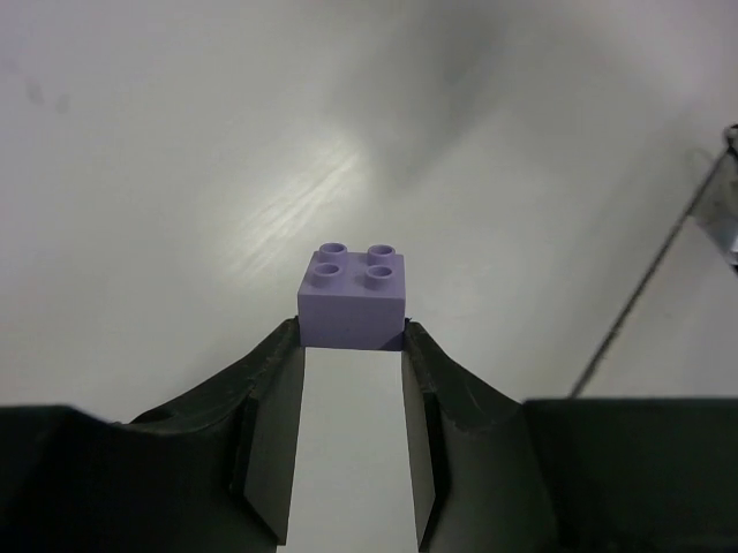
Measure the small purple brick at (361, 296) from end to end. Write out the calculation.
Real span ~ 3.1 cm
Edges: (298, 294), (405, 299)
Apparent span = sqrt((405 - 298)**2 + (299 - 294)**2) = 107 px
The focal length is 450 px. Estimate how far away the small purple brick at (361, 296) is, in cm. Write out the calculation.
Distance = focal length * real span / apparent span = 450 * 3.1 / 107 = 13.0 cm
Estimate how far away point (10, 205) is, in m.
0.29
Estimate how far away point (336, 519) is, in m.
0.34
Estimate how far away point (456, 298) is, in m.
0.40
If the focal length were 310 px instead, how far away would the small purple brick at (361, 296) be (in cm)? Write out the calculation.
Distance = focal length * real span / apparent span = 310 * 3.1 / 107 = 9.0 cm
